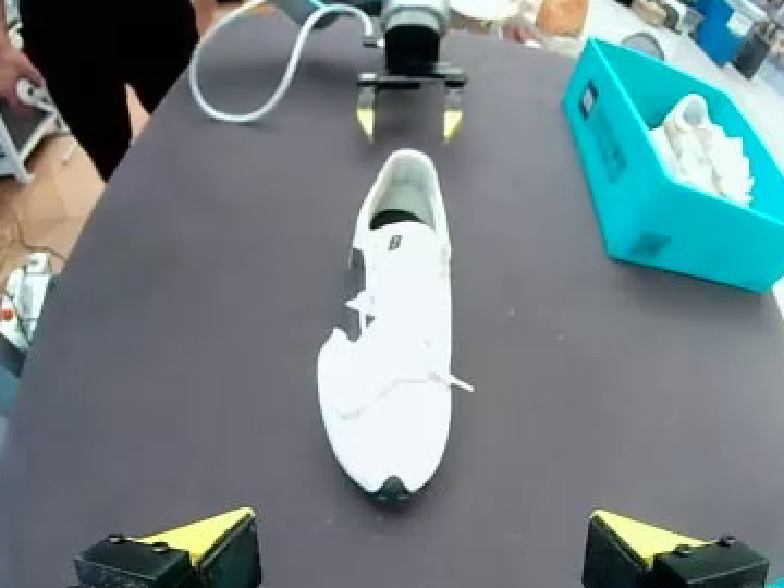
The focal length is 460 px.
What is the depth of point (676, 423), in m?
0.435
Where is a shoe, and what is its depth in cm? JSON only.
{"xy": [384, 377], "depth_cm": 33.0}
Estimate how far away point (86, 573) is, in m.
0.061
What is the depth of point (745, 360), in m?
0.496
